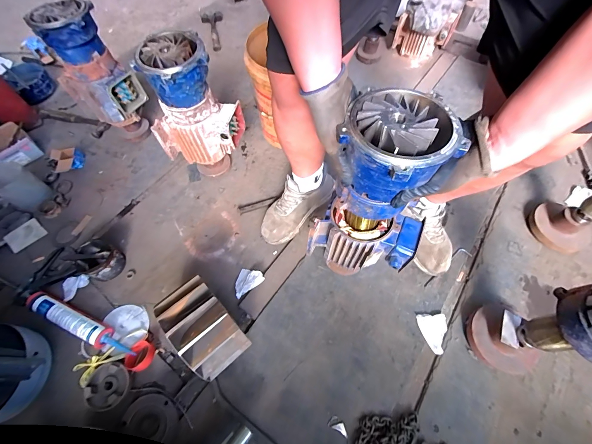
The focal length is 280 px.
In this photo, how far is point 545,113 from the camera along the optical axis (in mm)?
327

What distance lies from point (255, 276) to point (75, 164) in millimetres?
866

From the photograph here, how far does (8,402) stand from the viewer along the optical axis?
64.7 centimetres

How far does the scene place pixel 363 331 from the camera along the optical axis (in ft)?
2.52

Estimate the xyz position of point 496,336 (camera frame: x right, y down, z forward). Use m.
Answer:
(0.500, 0.285, 0.709)

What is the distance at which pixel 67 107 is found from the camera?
133.5 cm

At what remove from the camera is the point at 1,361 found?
0.57 m

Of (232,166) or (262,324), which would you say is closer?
(262,324)

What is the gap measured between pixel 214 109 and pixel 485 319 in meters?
0.92

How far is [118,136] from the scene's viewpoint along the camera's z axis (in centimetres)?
121.5

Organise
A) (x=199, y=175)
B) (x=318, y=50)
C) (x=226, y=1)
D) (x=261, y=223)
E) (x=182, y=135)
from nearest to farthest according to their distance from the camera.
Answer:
(x=318, y=50), (x=182, y=135), (x=261, y=223), (x=199, y=175), (x=226, y=1)

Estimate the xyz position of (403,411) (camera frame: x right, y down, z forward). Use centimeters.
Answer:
(25.5, 45.0, 67.8)

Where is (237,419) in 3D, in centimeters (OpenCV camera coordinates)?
(-14.2, 47.7, 68.8)

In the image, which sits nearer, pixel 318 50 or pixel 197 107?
pixel 318 50

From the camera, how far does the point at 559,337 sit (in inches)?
22.26

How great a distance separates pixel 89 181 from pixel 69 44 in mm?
471

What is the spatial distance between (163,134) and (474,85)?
1.32 m

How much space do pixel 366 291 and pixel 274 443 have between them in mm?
436

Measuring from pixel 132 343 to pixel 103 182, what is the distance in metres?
0.63

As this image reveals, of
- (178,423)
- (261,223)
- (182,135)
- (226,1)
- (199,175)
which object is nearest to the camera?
(178,423)

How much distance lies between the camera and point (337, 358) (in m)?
0.74

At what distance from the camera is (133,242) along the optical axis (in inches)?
36.60
